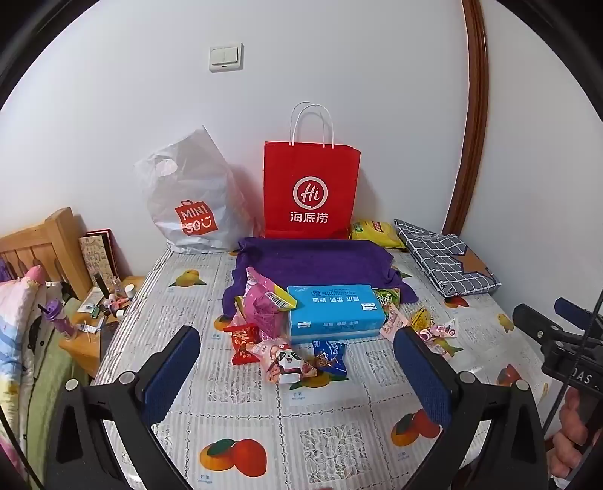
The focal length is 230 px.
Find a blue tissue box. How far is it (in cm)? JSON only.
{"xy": [346, 312], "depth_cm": 35.1}
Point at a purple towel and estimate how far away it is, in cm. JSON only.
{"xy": [292, 262], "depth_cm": 55.9}
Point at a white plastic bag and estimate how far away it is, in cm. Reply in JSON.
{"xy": [195, 203], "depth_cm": 48.2}
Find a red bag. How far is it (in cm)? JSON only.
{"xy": [308, 179], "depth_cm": 52.8}
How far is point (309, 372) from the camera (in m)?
0.292
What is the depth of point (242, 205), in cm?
56.0
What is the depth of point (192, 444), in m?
0.201
